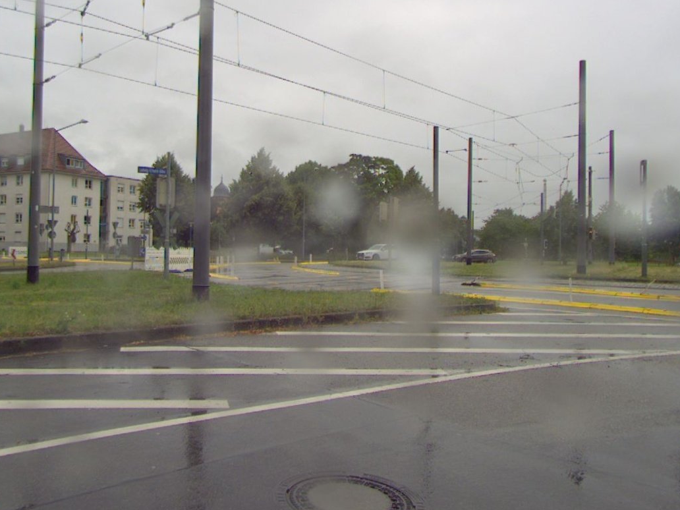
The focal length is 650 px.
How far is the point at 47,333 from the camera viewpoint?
7177 mm

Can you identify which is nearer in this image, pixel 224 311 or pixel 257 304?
pixel 224 311

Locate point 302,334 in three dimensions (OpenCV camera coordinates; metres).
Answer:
(-0.55, 1.06, 9.13)

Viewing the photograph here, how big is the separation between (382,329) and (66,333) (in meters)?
4.46

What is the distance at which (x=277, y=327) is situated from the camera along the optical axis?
937 centimetres

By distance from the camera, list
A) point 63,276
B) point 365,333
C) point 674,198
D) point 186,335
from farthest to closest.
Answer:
point 674,198, point 63,276, point 365,333, point 186,335

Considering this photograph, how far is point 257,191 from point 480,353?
206 feet

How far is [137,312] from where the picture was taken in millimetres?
8667

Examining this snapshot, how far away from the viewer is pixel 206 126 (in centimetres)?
1231

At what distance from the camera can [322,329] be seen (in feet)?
31.0

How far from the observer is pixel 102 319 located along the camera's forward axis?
7901 mm

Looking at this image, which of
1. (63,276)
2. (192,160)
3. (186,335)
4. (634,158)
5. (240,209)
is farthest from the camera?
(240,209)

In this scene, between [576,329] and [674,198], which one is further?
[674,198]

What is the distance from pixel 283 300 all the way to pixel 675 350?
6325 mm

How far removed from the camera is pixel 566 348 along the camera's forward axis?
897cm

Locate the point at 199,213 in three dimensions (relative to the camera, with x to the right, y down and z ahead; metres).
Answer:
(-2.72, -0.77, 12.19)

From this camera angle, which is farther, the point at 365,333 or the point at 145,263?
the point at 145,263

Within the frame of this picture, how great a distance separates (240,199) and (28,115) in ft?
187

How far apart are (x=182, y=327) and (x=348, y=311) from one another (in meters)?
3.23

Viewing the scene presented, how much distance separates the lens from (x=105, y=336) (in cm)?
778

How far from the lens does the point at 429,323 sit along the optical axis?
1067cm

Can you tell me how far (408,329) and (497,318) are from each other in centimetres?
235

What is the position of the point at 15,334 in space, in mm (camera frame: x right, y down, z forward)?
(-3712, 881, 7037)
